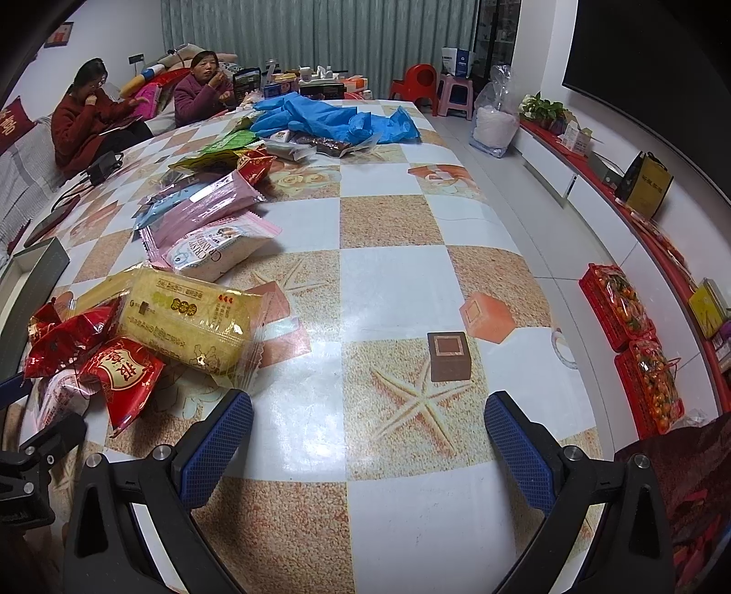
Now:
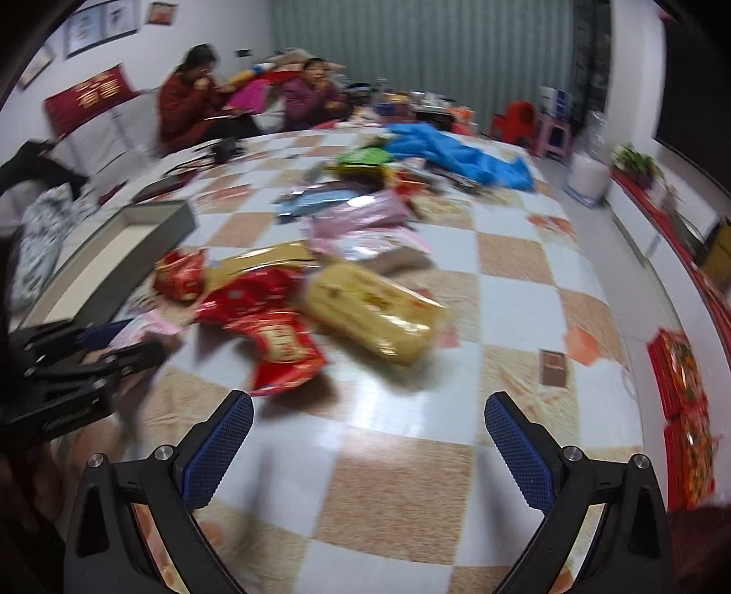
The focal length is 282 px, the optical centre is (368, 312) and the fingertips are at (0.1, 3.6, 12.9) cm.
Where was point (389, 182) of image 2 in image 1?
[239, 163]
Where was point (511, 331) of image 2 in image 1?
[384, 316]
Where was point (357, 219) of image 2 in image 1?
[197, 216]
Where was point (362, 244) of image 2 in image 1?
[193, 245]
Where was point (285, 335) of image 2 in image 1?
[121, 359]
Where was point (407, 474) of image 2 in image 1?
[267, 523]
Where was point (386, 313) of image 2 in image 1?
[194, 317]
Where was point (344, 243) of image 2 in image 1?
[178, 249]
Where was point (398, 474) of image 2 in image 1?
[256, 525]
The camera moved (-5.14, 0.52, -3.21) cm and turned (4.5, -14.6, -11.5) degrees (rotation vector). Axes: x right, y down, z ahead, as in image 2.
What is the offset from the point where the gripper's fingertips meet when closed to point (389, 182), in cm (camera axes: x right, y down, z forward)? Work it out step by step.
Match in image 1: (239, 163)
Lens distortion: too large to triangulate
Depth ≈ 25.5 cm
Right of the camera ≈ 2.0 cm
Down from the camera ≈ -12.8 cm
Offset = (right, down, depth) − fingertips = (2.0, -12.8, 25.5) − (0.1, 3.6, 12.9) = (1.9, -16.4, 12.6) cm
Would closing now pinch that exact spot? no
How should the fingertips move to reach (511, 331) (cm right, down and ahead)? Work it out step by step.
Match in image 1: (384, 316)
Lens distortion: too large to triangulate
Depth ≈ 16.4 cm
Right of the camera ≈ 9.2 cm
Down from the camera ≈ 1.2 cm
Offset = (right, down, depth) − fingertips = (9.2, 1.2, 16.4) − (0.1, 3.6, 12.9) = (9.1, -2.4, 3.5) cm
Would closing now pinch that exact spot? no
